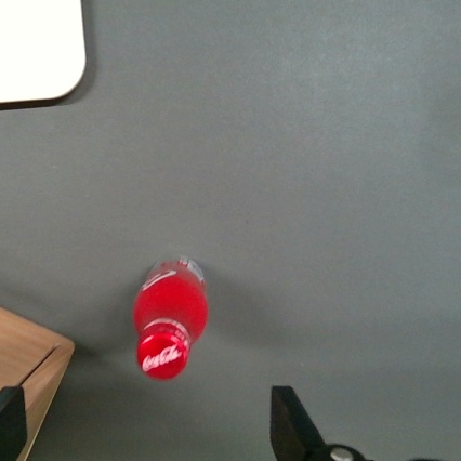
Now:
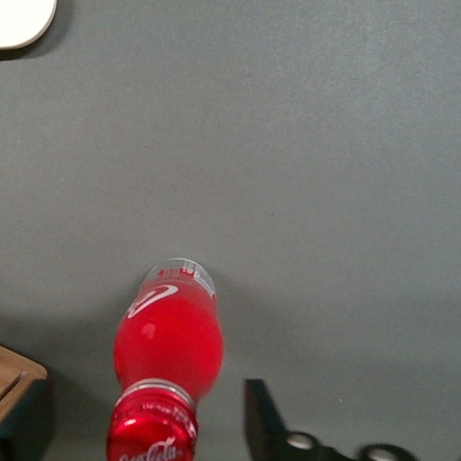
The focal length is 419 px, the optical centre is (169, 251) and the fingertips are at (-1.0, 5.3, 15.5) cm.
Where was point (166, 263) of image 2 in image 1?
[166, 258]
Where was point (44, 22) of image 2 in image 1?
[75, 80]
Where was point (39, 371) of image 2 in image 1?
[68, 344]
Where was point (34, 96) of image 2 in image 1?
[66, 133]
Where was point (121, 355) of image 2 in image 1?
[139, 312]
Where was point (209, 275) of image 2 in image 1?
[199, 267]
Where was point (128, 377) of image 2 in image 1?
[146, 320]
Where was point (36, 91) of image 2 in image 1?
[68, 129]
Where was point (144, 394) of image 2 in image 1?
[158, 324]
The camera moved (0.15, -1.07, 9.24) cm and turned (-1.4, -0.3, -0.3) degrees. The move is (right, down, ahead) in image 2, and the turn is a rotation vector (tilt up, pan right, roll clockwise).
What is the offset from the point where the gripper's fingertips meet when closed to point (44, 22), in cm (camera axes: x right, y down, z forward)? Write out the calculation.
In image 1: (75, 80)
Lens distortion: small
Without the rotation = (75, 80) rotated by (1.4, 0.3, 0.3) degrees = (77, 68)
Disparity in y = 68 − 22 = 46 px
Pixels from centre = 68 − 251 = -183 px
Depth = (focal length × move down − pixels from centre × move ahead) ÷ disparity = (419 × (-1.07) − (-183) × 9.24) ÷ 46 = (-448.33 − (-1690.92)) ÷ 46 = 1242.59 ÷ 46 = 27.0 cm
Right of the camera ≈ -8.1 cm
Down from the camera ≈ -15.0 cm
Offset = (right, down, depth) − fingertips = (-8.1, -15.0, 27.0) − (-1.0, 5.3, 15.5) = (-7.1, -20.3, 11.5) cm
Would the fingertips close on that exact spot? no
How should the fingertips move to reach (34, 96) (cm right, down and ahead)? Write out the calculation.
In image 1: (66, 133)
Lens distortion: small
Without the rotation = (66, 133) rotated by (1.4, 0.3, 0.3) degrees = (68, 121)
Disparity in x = 68 − 34 = 34 px
Pixels from centre = 68 − 169 = -101 px
Depth = (focal length × move right − pixels from centre × move ahead) ÷ disparity = (419 × 0.15 − (-101) × 9.24) ÷ 34 = (62.85 − (-933.24)) ÷ 34 = 996.09 ÷ 34 = 29.3 cm
Right of the camera = (x − centre x) × depth ÷ focal length = (34 − 169) × 29.3 ÷ 419 = -9.4 cm
Down from the camera = (y − centre y) × depth ÷ focal length = (96 − 251) × 29.3 ÷ 419 = -10.8 cm
Offset = (right, down, depth) − fingertips = (-9.4, -10.8, 29.3) − (-1.0, 5.3, 15.5) = (-8.4, -16.1, 13.8) cm
Would the fingertips close on that exact spot? no
